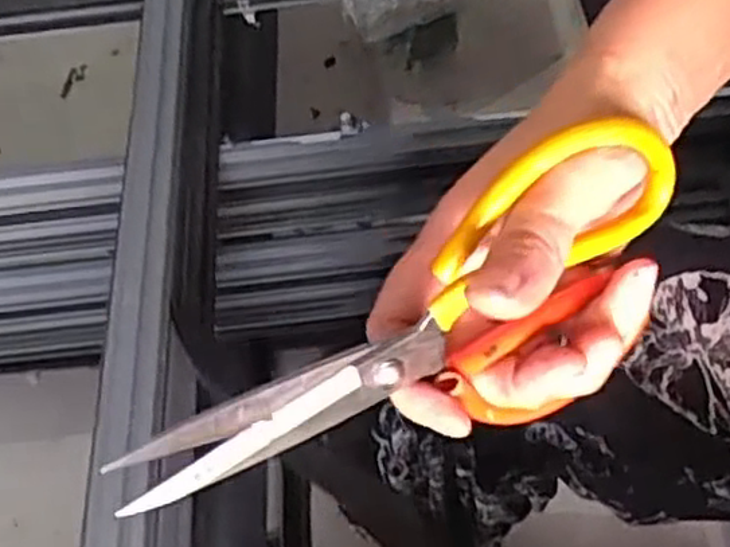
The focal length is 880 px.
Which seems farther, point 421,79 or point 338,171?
point 421,79

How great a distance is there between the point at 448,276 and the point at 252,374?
759 millimetres

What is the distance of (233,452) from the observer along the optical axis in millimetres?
259

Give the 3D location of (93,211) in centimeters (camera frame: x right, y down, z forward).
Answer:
(-26.6, -6.1, 87.7)

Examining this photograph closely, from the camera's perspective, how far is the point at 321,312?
912mm

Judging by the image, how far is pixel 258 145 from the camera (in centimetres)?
83.3

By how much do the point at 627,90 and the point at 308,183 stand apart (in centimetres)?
57.5

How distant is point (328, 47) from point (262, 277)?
0.667m

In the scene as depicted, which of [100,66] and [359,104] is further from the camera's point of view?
[100,66]

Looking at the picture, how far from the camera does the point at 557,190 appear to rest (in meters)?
0.262

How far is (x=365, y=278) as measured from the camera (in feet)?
2.897

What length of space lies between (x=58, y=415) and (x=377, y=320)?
83.9 cm

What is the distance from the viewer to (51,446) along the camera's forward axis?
3.301 ft

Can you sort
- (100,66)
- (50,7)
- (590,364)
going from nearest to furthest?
(590,364), (50,7), (100,66)

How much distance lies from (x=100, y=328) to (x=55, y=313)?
0.045m

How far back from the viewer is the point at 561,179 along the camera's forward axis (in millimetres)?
265

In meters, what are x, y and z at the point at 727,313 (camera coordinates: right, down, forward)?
(0.172, 0.019, 0.412)

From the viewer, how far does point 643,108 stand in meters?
0.300

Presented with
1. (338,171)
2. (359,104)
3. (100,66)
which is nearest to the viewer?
(338,171)

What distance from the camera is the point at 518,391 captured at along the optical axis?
0.303 meters

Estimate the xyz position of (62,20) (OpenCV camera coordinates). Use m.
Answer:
(-0.329, -0.275, 0.971)

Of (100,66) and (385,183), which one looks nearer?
(385,183)

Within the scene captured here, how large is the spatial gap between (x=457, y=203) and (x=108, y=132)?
1.236 m
